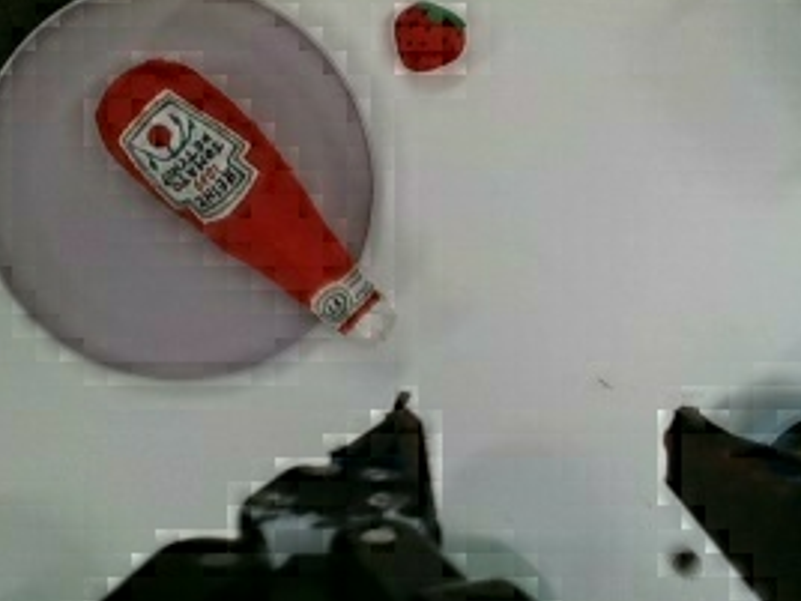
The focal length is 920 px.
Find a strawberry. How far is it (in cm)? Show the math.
Pixel: (428, 34)
Edge pixels: (396, 35), (464, 35)
Size in pixels = 464 - 396 = 68 px
Actual size ~ 4.2 cm
Depth = focal length * actual size / size in pixels = 920 * 4.2 / 68 = 56.8 cm
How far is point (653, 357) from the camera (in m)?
0.591
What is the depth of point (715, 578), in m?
0.596
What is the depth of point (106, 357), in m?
0.571
